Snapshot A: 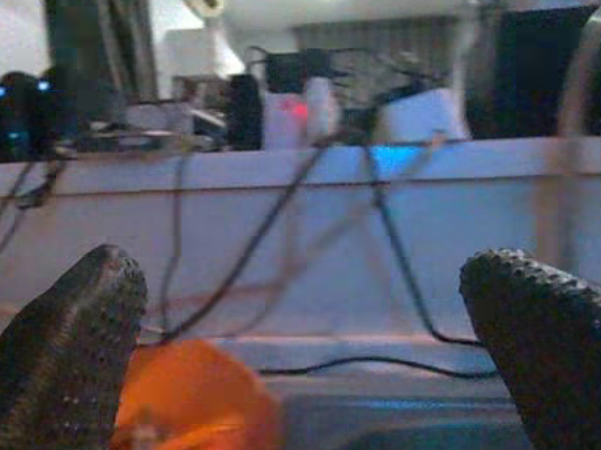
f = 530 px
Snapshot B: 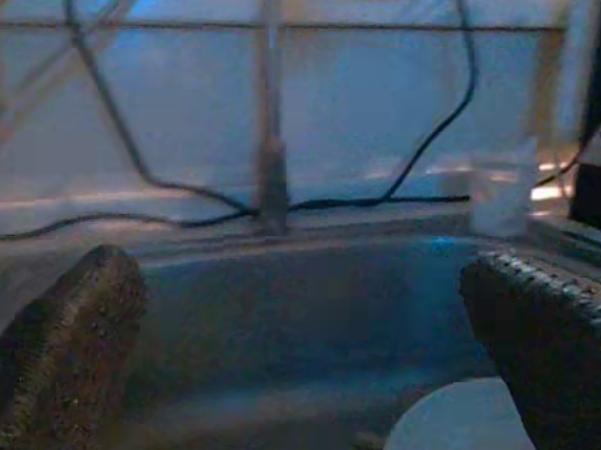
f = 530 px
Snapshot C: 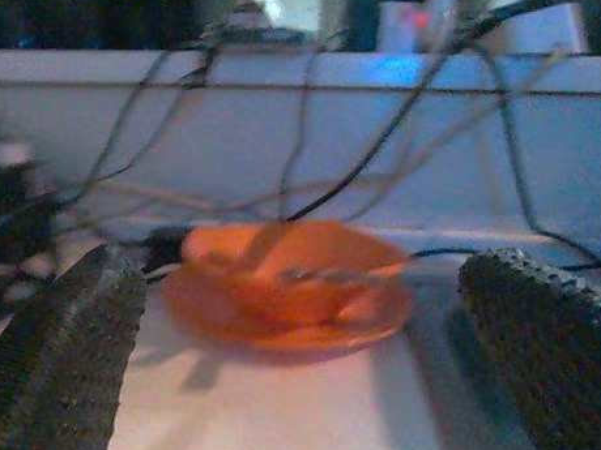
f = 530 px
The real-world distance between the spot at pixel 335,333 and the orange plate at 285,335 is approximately 4 cm.
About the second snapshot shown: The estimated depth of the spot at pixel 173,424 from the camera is 46 cm.
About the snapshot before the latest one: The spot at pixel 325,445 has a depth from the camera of 46 cm.
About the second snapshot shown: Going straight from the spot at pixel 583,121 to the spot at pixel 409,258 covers 21 cm.
